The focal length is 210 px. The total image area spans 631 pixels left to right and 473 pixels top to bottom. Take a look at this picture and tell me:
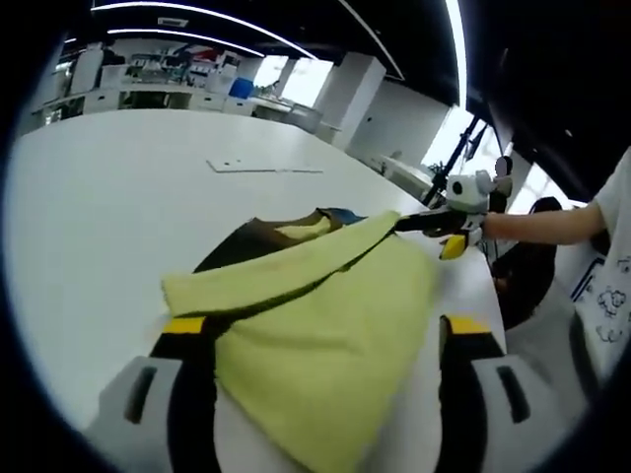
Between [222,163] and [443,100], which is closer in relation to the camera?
[222,163]

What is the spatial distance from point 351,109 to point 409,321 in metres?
4.607

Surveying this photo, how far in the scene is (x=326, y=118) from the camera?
13.541 feet

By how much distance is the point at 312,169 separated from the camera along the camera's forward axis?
1.635 ft

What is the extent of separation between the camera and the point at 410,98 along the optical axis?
4.179 meters

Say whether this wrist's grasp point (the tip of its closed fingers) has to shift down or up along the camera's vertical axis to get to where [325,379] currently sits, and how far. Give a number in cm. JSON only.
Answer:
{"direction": "down", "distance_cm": 5.3}

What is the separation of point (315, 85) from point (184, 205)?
244.08 inches

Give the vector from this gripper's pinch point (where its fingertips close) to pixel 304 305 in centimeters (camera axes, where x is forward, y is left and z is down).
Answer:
(3.9, 1.4, 1.1)

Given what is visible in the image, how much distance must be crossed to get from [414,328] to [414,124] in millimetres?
5385

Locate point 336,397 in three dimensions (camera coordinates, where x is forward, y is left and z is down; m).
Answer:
(0.109, -0.008, 0.114)

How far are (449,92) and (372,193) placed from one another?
5.051m

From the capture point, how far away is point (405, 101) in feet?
14.032

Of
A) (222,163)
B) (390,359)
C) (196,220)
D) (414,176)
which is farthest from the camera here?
(414,176)

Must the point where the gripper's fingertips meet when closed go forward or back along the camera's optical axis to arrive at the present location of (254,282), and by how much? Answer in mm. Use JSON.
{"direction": "forward", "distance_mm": 22}

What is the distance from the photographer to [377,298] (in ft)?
0.712

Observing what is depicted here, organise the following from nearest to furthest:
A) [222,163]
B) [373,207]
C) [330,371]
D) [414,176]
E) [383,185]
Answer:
[330,371] → [222,163] → [373,207] → [383,185] → [414,176]

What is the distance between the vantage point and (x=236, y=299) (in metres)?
0.126

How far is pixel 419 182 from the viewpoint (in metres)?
1.969

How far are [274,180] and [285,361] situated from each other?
307 mm

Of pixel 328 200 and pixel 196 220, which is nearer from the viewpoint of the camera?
pixel 196 220

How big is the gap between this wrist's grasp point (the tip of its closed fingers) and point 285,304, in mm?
43

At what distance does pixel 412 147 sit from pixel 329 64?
131.92 inches

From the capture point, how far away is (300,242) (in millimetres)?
231

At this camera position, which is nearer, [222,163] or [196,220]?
[196,220]

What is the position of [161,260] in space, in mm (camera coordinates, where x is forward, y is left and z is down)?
(136, 140, 25)

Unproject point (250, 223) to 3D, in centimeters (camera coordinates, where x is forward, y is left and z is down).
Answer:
(22.2, 8.2, -0.9)

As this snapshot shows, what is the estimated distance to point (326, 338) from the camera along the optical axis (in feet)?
0.491
